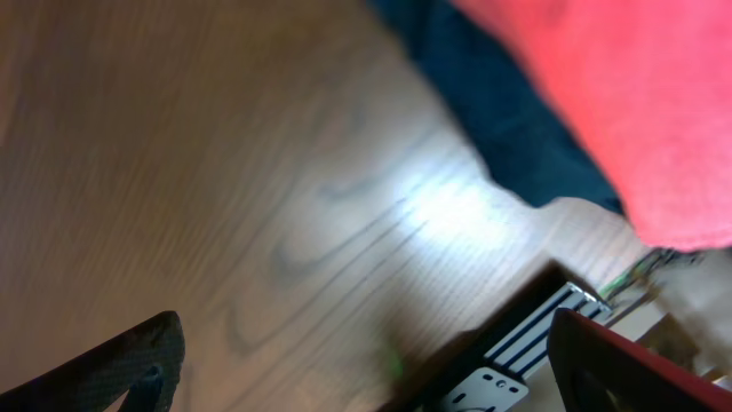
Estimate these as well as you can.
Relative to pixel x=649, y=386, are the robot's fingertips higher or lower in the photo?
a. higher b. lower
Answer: a
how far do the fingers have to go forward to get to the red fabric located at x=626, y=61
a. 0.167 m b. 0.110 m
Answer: b
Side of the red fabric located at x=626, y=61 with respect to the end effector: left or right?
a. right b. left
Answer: a
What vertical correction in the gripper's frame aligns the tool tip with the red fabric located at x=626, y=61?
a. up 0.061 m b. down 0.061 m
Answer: a
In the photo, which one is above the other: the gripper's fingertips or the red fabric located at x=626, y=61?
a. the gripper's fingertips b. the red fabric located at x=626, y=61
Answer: b
